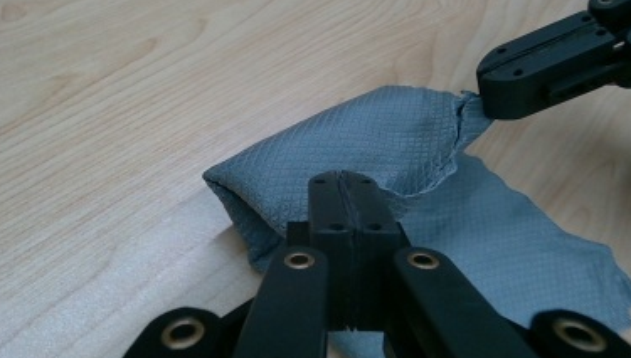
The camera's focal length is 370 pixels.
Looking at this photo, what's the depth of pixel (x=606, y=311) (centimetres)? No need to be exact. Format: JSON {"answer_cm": 16}
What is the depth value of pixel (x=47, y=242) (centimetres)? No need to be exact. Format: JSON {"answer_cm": 13}
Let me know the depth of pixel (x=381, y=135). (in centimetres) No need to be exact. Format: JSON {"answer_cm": 13}
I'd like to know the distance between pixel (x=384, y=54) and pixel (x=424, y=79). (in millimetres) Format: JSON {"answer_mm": 30}
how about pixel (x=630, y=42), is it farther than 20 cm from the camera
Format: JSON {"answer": false}
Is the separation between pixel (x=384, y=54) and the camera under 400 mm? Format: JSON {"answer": true}
